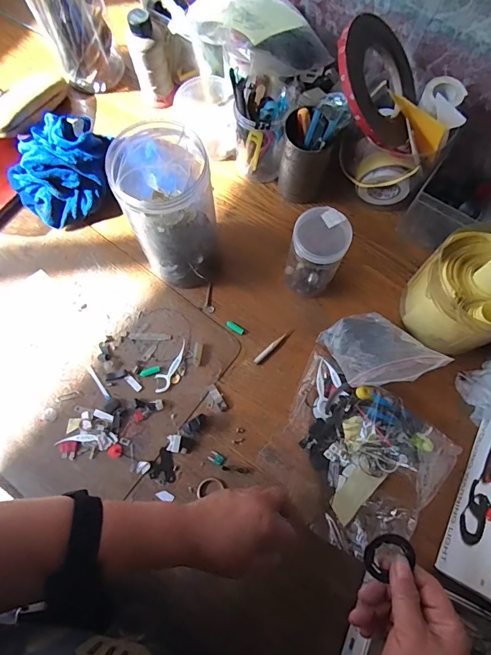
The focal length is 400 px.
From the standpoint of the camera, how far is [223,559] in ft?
1.10

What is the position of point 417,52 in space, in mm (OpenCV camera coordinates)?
(212, -339, 496)

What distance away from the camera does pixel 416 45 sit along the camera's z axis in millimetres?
489

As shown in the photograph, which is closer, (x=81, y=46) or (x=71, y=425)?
(x=71, y=425)

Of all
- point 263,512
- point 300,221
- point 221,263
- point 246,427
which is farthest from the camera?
point 221,263

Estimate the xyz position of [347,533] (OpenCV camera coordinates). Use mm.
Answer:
(110, 224, 437)

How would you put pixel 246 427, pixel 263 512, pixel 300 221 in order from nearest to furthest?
pixel 263 512 < pixel 300 221 < pixel 246 427

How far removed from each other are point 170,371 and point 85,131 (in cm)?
35.3

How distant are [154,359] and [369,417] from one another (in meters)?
0.28

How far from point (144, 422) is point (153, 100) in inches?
19.48

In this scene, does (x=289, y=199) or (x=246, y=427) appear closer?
(x=246, y=427)

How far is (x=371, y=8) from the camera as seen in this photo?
486mm

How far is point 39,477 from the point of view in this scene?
47.1cm

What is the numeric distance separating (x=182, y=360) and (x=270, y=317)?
0.424ft

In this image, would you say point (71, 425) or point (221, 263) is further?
point (221, 263)

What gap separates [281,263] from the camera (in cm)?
56.0

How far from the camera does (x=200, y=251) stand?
494 millimetres

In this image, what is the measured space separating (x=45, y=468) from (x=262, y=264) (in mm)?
373

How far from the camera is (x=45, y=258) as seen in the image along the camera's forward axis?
0.57 m

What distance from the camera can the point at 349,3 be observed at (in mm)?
499

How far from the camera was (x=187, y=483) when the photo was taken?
0.48 metres

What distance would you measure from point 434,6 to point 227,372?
48.3cm

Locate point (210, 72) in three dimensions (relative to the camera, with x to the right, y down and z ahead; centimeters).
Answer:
(-5.1, -37.5, 59.1)
